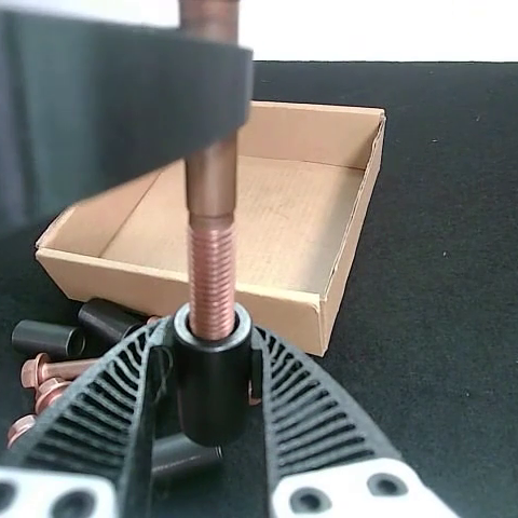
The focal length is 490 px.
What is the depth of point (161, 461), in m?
0.206
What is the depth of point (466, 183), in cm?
31.1
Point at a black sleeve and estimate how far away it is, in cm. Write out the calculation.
Position in the image: (209, 378)
Edge pixels: (176, 376), (250, 376)
Apparent size = 250 - 176 = 74 px
Actual size: about 1.8 cm
Depth = focal length * actual size / apparent size = 490 * 1.8 / 74 = 11.9 cm
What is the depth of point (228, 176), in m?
0.095
